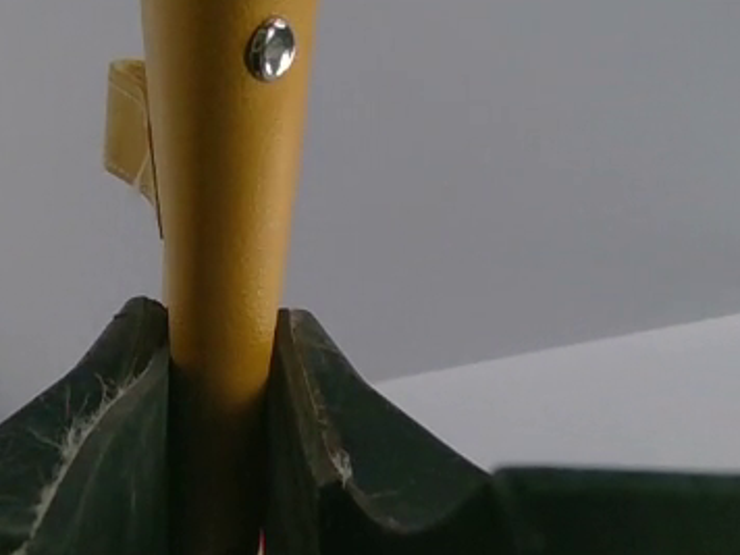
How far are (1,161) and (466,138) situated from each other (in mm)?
406

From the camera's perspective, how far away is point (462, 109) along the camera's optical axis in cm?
78.6

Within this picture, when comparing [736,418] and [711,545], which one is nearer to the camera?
[711,545]

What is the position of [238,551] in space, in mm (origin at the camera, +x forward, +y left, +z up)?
(132, 19, -39)

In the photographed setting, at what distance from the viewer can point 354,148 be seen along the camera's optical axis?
2.585 feet

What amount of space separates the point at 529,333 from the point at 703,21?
13.71 inches

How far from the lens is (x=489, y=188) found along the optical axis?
33.19 inches

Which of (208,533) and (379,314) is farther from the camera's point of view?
(379,314)

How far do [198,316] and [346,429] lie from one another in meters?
0.033

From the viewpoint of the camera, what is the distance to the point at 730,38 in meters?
0.793

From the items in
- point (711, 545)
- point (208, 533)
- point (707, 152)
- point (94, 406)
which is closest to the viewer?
point (711, 545)

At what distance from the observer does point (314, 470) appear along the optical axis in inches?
2.94

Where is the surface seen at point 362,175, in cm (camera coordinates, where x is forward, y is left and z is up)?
(80.8, 0.9, 9.2)

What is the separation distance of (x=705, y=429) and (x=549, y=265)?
209mm

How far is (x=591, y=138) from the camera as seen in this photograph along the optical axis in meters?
0.830

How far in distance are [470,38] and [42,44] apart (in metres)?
0.349

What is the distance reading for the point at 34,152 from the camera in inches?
28.60

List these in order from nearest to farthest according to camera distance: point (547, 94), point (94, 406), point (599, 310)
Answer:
point (94, 406) → point (547, 94) → point (599, 310)

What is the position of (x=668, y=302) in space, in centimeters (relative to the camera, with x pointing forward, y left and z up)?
(97.2, -29.8, -2.2)

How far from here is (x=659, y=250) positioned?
3.042ft

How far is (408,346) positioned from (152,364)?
33.26 inches

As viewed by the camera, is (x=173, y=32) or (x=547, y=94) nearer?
(x=173, y=32)

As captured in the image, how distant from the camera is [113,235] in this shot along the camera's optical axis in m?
0.792
